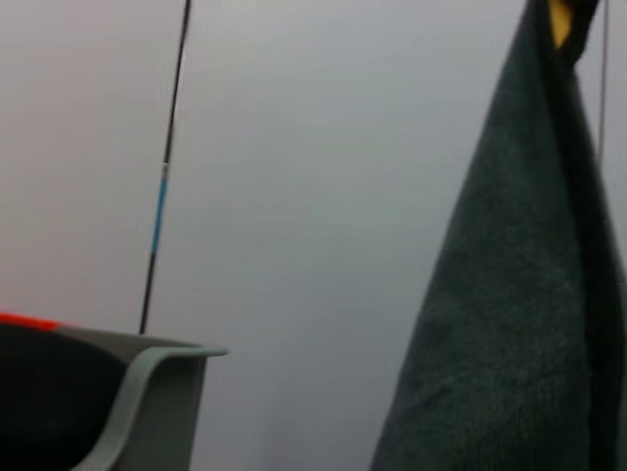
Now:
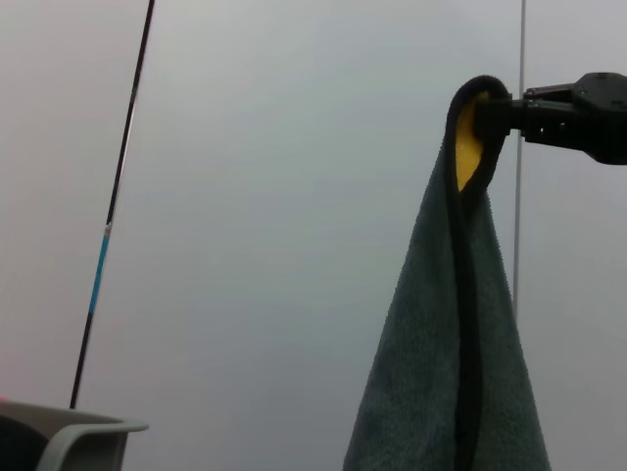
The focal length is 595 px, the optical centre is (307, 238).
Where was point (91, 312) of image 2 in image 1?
[153, 252]
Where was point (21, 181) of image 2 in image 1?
[77, 118]
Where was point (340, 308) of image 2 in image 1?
[406, 247]
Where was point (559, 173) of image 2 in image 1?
out of view
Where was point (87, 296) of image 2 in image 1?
[149, 236]
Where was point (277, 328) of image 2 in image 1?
[341, 268]
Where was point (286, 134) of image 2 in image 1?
[347, 63]
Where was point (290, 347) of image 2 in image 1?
[354, 288]
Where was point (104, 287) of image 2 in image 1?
[165, 226]
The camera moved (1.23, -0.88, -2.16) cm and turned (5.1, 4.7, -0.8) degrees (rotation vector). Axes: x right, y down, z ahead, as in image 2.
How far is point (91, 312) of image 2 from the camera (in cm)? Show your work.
Same point in image 1: (153, 252)
Lens distortion: small
Corrected for the turn = (153, 252) rotated by (-5.1, -4.7, 0.8) degrees = (98, 304)
Shift in y = 304 − 312 = -8 px, too small to triangulate
Estimated depth ≈ 44.6 cm
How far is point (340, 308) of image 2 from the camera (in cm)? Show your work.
Same point in image 1: (406, 247)
Lens distortion: small
Corrected for the turn = (406, 247) rotated by (-5.1, -4.7, 0.8) degrees = (356, 301)
Shift in x = 356 − 340 = 16 px
Pixels from centre = 356 − 307 = 49 px
Depth = (focal length × move right − pixels from centre × move ahead) ÷ shift = (595 × 1.23 − 49 × (-2.16)) ÷ 16 = (731.85 − (-105.84)) ÷ 16 = 837.69 ÷ 16 = 52.4 cm
